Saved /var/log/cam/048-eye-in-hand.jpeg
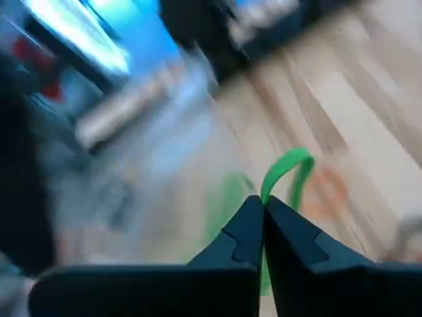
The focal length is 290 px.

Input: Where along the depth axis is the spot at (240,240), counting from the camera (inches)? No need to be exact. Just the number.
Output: 3
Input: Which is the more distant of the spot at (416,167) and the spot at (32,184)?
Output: spot at (416,167)
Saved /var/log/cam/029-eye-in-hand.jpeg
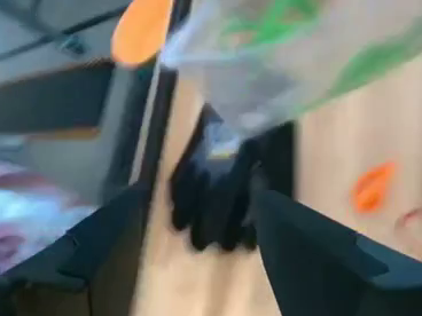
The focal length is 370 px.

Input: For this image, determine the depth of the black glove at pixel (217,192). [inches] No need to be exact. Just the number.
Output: 15
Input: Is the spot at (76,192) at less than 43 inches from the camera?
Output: no
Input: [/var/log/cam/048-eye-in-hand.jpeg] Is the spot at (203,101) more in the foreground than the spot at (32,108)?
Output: no
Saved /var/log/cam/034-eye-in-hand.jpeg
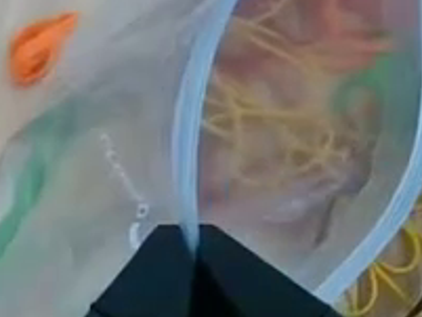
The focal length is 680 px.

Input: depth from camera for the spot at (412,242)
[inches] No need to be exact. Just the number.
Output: 13
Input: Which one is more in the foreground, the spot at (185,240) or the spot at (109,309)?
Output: spot at (109,309)
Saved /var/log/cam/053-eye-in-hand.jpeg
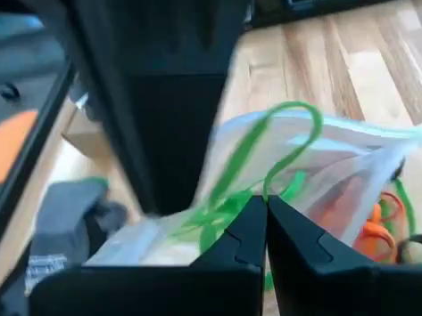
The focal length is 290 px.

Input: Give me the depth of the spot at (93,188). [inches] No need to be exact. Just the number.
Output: 14
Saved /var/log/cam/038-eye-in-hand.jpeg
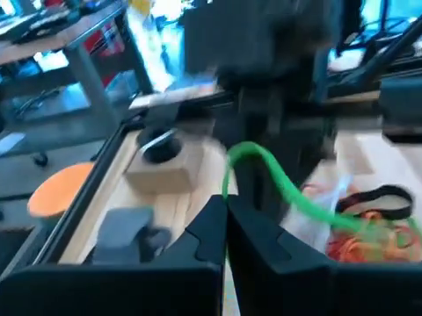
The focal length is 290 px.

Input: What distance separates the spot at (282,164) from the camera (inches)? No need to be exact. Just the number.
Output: 6
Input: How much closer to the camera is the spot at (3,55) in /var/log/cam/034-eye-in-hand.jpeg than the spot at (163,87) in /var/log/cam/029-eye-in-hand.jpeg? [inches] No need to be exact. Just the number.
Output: 7
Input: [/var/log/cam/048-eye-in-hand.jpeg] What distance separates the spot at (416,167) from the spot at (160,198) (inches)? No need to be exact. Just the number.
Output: 13
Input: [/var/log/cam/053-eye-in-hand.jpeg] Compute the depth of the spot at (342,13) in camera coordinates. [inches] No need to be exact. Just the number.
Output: 17
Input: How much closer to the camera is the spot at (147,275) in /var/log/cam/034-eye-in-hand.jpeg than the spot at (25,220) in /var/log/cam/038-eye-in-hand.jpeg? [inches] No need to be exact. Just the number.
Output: 68
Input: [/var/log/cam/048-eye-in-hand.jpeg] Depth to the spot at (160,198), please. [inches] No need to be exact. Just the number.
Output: 16
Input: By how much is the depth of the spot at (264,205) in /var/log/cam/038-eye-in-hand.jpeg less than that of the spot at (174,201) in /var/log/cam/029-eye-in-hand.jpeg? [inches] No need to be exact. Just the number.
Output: 10
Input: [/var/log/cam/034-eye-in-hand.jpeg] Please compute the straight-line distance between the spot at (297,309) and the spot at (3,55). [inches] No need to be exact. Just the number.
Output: 11
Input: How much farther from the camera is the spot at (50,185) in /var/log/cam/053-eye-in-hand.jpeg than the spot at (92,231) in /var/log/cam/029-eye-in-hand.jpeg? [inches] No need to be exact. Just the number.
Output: 12
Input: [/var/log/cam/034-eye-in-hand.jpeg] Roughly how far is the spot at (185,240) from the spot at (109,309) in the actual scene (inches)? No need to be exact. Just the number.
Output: 1
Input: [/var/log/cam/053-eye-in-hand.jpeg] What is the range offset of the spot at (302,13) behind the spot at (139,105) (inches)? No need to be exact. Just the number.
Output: 15
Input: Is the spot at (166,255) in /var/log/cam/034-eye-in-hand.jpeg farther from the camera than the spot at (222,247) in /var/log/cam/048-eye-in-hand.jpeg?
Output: yes
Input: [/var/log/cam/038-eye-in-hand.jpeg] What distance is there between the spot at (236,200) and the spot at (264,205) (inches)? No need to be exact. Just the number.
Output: 3
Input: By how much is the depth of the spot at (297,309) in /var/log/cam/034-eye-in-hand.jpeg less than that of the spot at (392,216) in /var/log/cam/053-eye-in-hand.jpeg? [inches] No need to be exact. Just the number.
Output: 6
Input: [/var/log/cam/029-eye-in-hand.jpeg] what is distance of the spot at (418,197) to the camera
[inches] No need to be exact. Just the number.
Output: 12
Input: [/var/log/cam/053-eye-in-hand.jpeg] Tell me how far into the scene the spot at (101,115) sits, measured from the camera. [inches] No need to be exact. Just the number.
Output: 3
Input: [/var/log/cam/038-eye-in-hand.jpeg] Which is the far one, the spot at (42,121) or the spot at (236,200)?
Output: spot at (42,121)
